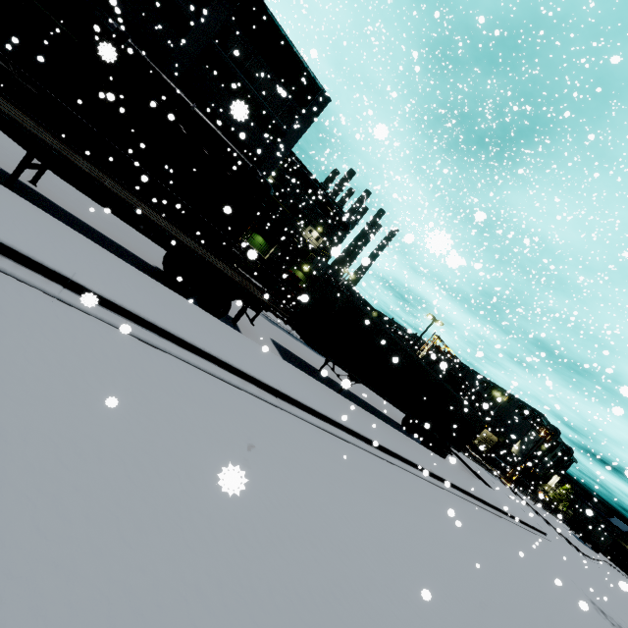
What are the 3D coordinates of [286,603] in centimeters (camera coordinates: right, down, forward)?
(-29, 301, 326)

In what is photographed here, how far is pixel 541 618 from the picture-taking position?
8.31m

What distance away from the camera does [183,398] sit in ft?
16.8

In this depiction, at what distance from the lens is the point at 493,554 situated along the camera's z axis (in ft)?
33.4

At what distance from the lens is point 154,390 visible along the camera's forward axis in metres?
4.77

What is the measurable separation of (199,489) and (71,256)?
202 inches

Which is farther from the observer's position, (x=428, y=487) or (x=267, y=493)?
(x=428, y=487)

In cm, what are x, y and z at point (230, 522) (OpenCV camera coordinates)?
(-98, 242, 365)

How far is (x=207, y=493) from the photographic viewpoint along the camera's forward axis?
3771mm

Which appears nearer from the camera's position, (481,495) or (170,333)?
(170,333)

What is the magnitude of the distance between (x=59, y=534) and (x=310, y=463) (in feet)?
15.3

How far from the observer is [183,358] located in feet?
20.4

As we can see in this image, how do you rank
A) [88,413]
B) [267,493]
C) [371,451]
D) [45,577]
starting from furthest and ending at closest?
[371,451], [267,493], [88,413], [45,577]

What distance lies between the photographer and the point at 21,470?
2568mm

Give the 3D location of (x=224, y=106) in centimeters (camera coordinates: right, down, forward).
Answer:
(-618, -1428, 2161)

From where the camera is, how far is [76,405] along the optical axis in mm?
3496

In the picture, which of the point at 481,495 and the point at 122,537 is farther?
the point at 481,495

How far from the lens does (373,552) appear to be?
526 centimetres

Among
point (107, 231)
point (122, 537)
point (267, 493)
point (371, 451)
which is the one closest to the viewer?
point (122, 537)

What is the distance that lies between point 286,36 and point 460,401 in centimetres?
2668

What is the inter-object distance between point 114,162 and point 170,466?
18.2 meters

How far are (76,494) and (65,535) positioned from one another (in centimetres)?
36

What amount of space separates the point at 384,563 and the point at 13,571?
201 inches
